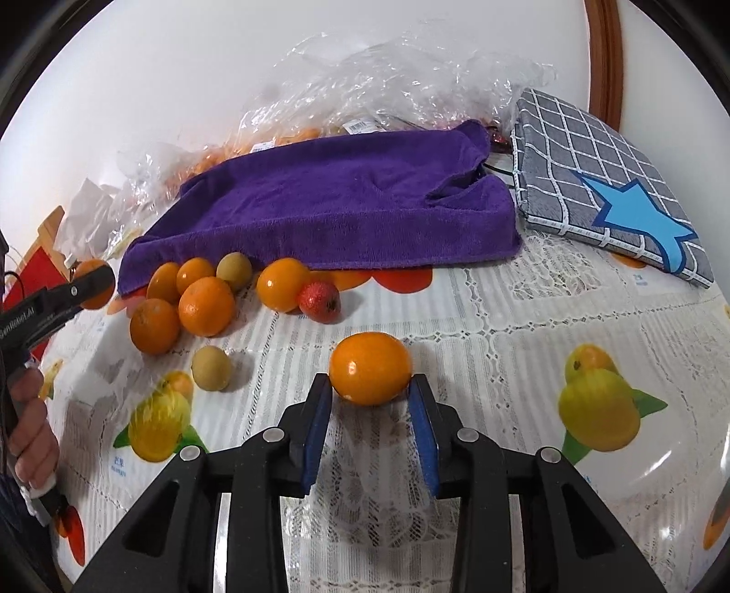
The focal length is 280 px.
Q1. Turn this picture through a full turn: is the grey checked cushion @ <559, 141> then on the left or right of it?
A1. right

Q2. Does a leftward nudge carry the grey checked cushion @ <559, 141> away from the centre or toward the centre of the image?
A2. toward the centre

